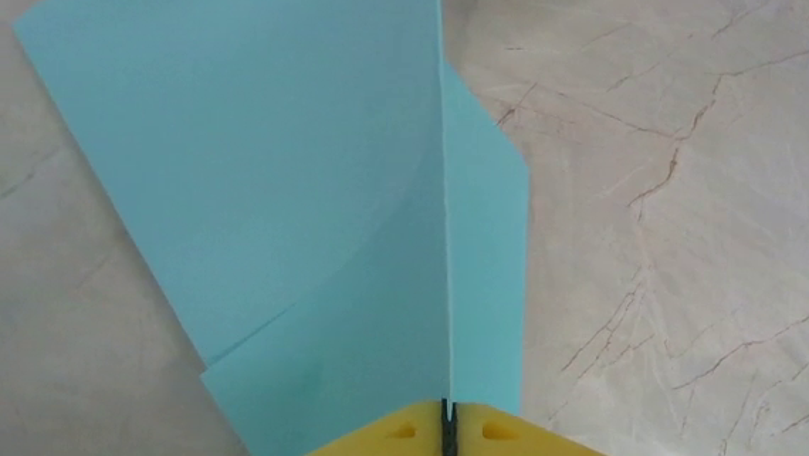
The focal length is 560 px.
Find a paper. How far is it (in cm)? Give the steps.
Pixel: (244, 77)
Endpoints: (148, 263), (466, 91)
Size in pixels = √((466 - 148)² + (263 - 91)²) = 362 px
True size ≈ 9.6 cm
Depth = focal length × true size / size in pixels = 560 × 9.6 / 362 = 14.9 cm
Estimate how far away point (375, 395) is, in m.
0.127
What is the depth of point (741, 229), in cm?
17.1
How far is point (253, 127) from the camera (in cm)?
14.3
